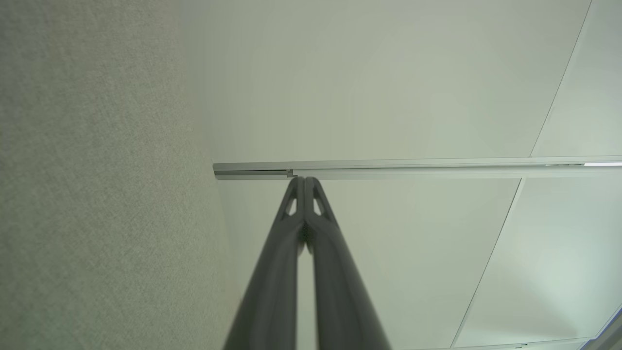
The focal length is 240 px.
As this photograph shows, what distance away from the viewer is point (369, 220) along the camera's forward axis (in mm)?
866

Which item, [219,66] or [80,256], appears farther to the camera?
[219,66]

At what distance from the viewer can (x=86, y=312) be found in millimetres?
161

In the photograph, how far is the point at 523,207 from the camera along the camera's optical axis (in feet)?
2.75

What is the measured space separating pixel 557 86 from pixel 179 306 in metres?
1.03

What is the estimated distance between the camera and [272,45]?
616 millimetres

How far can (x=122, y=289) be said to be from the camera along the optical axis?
193mm

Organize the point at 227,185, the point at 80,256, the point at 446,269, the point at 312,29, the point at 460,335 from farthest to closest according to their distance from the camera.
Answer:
the point at 460,335 > the point at 446,269 > the point at 227,185 > the point at 312,29 > the point at 80,256

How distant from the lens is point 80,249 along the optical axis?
0.16 metres

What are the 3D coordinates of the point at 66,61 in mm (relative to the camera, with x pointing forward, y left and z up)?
(155, 169, 70)

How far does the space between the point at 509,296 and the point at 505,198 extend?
1.836ft

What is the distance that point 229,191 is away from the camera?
0.81 metres

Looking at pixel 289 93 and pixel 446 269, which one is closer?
pixel 289 93

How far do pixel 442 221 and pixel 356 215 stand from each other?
32.4 cm

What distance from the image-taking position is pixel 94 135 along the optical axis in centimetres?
17.7

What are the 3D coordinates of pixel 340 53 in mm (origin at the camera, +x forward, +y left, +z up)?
(625, -76, 293)

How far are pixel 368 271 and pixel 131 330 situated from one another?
0.91 m

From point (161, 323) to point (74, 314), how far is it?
11.2 centimetres

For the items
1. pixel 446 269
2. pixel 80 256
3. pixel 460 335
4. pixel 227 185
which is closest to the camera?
pixel 80 256

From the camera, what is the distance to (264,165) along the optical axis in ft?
2.49

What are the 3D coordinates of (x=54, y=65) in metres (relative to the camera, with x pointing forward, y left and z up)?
(0.146, 0.169, 0.064)

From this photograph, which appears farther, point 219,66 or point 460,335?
point 460,335

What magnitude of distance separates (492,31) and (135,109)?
798mm
